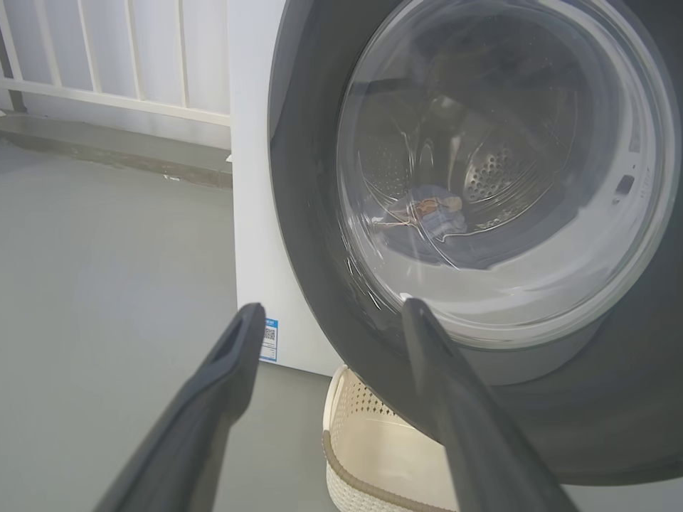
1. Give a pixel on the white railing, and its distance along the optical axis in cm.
[102, 100], 126.7 centimeters
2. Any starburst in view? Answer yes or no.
no
